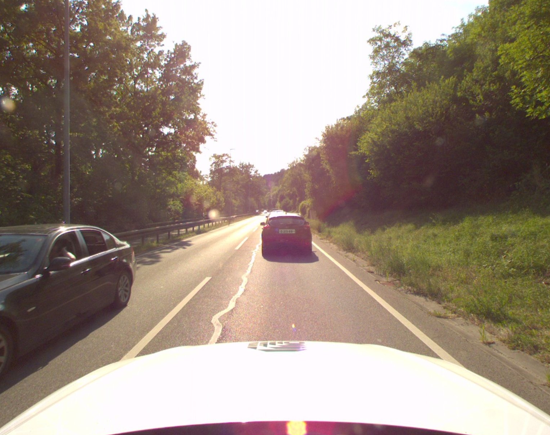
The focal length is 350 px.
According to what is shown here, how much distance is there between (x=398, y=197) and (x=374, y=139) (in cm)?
347

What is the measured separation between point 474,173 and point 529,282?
833 centimetres

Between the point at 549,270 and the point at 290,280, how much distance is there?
4647 millimetres

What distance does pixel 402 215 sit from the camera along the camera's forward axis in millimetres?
16602

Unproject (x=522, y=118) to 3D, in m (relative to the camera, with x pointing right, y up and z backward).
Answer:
(6.93, 2.76, -9.85)

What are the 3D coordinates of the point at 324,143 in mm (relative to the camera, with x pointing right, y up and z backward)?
(3735, 5554, -26449)

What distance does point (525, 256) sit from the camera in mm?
6725

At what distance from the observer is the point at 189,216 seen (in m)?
37.1

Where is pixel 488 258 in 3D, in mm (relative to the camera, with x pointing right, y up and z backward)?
(4531, -853, -7508)

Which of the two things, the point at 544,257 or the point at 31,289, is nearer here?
the point at 31,289

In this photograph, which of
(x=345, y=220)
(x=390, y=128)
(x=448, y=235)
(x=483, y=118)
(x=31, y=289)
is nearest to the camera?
(x=31, y=289)

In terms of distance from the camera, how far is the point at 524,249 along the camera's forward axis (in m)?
6.90

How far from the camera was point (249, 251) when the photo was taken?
13.2 meters

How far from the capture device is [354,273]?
27.8 feet

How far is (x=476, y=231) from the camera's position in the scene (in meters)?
9.46

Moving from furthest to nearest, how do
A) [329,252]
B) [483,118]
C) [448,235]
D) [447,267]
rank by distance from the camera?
[483,118] > [329,252] > [448,235] > [447,267]

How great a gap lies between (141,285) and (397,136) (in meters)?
15.2

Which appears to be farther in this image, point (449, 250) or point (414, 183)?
point (414, 183)

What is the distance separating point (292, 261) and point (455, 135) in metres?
8.38

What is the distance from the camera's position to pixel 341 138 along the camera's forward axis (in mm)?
24171

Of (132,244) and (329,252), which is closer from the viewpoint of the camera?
(132,244)

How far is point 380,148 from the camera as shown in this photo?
58.8ft

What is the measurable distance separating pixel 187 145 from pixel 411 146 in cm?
2120
